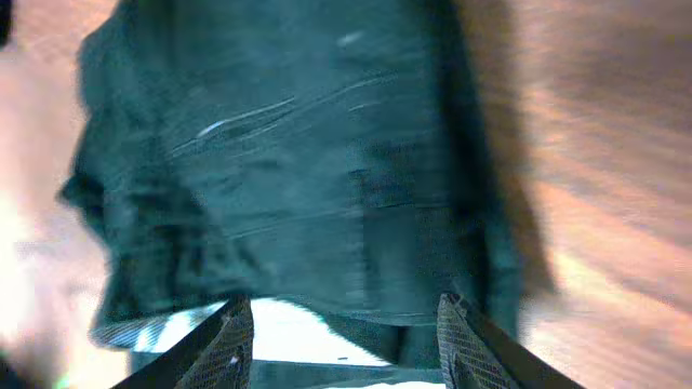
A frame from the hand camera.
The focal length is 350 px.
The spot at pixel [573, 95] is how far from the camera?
6.1 in
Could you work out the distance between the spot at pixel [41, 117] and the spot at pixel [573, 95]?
17.5 in
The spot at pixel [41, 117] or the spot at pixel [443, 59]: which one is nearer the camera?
The spot at pixel [443, 59]
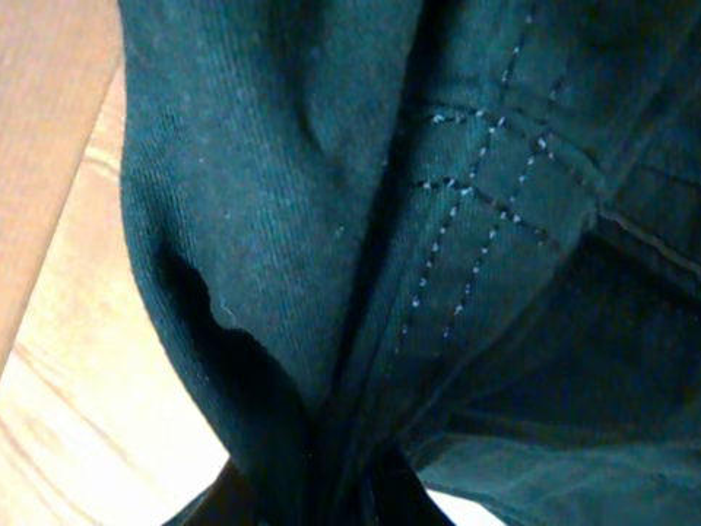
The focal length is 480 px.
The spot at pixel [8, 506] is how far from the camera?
15.8 in
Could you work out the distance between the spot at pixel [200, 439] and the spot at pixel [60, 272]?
8.2 in
